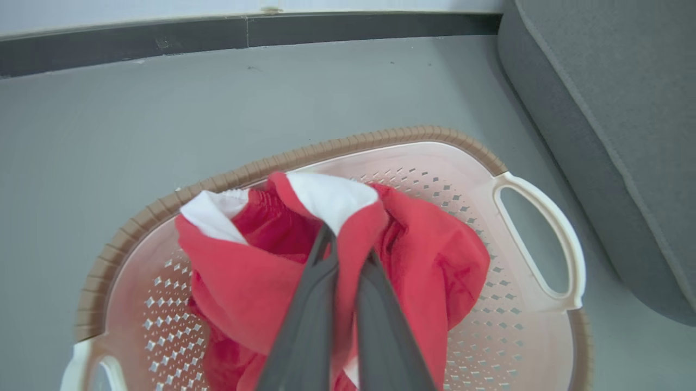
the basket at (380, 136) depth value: 7.4 inches
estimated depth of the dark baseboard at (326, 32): 16.0 inches
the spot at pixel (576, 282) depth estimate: 7.1 inches
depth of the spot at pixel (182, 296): 7.3 inches
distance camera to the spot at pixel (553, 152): 16.3 inches
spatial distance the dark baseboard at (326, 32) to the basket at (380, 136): 12.0 inches
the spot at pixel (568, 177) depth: 15.8 inches
